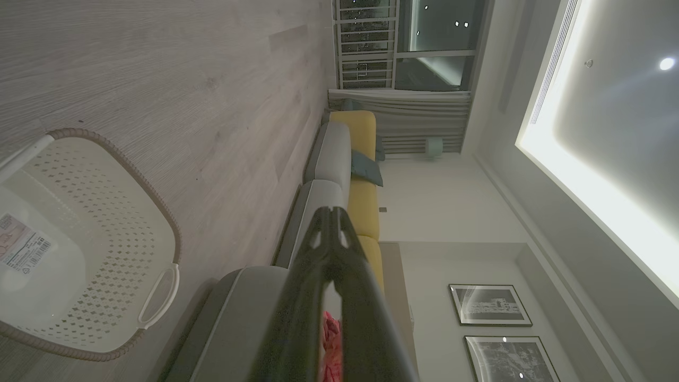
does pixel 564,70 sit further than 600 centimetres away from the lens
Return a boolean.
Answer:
False
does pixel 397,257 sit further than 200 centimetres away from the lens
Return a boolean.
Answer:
True
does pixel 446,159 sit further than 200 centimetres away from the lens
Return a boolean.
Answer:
True
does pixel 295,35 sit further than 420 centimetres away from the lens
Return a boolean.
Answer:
False
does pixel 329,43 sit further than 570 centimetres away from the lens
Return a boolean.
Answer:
False
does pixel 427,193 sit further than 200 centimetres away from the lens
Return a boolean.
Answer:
True
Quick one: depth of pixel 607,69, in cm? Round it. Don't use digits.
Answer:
Two hundred forty-eight centimetres.
